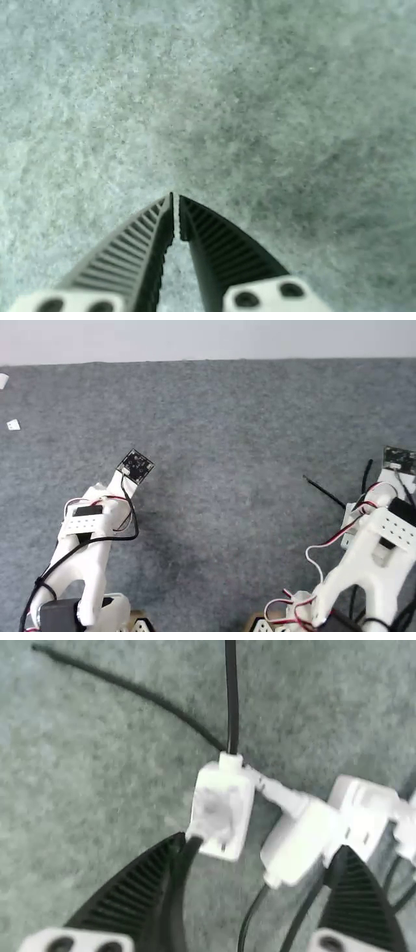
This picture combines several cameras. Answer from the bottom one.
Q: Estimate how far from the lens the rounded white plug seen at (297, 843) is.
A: 16.2 centimetres.
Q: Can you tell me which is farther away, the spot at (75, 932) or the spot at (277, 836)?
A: The spot at (277, 836).
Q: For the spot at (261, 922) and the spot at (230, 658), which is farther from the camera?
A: The spot at (261, 922).
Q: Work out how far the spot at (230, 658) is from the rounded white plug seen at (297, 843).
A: 10.9 centimetres.
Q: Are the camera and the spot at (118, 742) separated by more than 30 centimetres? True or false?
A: False.
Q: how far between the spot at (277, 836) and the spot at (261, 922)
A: 6.7 centimetres.
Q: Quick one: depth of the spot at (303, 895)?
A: 19.7 centimetres.
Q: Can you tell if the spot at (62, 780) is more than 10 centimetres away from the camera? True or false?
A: True.
